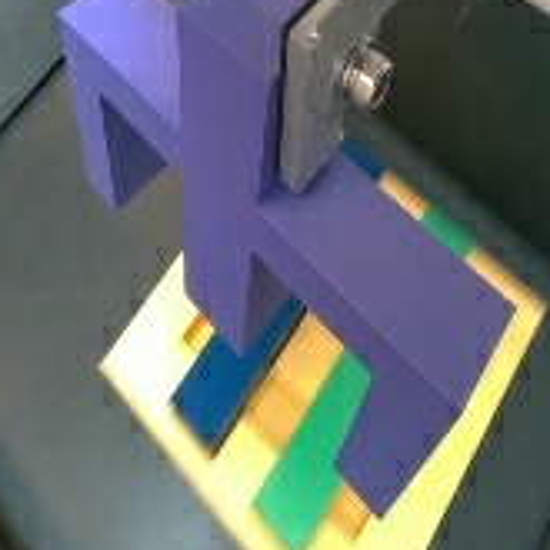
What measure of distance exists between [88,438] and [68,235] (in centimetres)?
14.2

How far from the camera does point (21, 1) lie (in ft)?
1.60

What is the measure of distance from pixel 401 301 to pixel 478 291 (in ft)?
0.07

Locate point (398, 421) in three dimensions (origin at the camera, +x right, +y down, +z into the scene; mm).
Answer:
(33, 29, 147)

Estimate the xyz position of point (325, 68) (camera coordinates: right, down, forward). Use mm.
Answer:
(11, -34, 113)

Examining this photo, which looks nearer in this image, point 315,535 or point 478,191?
point 315,535

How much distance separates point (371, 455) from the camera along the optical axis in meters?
0.17

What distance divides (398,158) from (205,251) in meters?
0.35

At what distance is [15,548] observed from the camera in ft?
1.28

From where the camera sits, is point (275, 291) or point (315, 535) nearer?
point (275, 291)

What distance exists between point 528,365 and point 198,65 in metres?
0.39

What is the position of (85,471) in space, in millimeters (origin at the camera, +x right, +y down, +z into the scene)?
(-152, 118, 414)

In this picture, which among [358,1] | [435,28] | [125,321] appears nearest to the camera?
[358,1]

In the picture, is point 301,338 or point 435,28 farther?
point 435,28

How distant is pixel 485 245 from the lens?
0.47 meters

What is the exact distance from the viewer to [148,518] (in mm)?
406

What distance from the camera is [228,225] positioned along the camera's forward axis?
6.28 inches

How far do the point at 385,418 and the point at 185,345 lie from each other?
0.26m

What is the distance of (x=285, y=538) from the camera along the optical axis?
1.075 feet

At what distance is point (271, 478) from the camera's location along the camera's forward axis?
0.34m

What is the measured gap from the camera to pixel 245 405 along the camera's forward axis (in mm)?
369

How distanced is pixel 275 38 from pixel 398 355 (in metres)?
0.07

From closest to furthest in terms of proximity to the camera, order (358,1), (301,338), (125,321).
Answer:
(358,1), (301,338), (125,321)
